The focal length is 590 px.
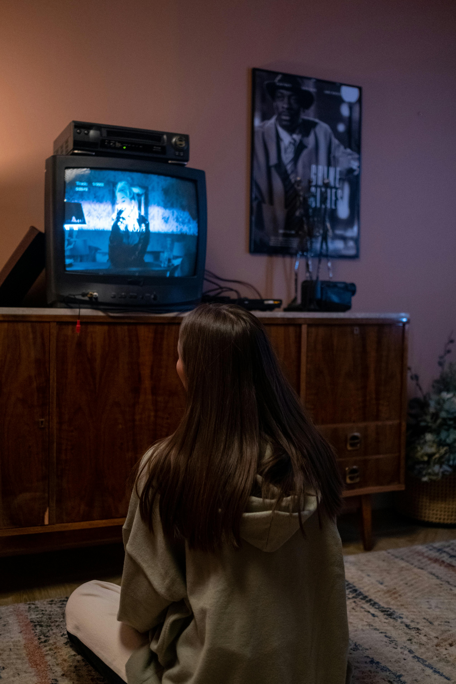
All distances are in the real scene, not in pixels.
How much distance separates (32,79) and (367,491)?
2.04m

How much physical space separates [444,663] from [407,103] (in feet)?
8.04

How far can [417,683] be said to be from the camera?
1487 millimetres

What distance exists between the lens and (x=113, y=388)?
6.29ft

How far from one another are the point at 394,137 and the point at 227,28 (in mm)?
961

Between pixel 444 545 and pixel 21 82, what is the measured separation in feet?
8.10

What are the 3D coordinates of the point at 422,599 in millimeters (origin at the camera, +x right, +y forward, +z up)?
(645, 1972, -854)

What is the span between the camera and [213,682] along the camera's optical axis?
3.29 ft

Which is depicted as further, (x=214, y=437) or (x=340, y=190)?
(x=340, y=190)

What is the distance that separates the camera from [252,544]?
1.00 meters

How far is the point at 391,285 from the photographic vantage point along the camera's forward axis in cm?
294

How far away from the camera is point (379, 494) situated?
2.92 m

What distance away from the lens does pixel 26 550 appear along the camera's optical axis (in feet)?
6.25

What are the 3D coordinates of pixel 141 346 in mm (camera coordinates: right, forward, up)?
(-284, 1953, -16)

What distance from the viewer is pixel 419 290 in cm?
300

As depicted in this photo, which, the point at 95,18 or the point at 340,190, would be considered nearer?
the point at 95,18

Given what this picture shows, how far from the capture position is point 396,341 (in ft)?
7.77

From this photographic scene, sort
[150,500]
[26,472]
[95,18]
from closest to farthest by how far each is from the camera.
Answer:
[150,500] → [26,472] → [95,18]

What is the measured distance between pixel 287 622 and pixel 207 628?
0.47 feet

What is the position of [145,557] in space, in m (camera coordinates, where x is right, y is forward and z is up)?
(-0.14, 1.04, -0.38)

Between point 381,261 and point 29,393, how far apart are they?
183 centimetres

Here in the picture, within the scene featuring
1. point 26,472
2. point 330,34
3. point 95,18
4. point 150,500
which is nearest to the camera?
point 150,500

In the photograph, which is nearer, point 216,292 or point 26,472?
point 26,472
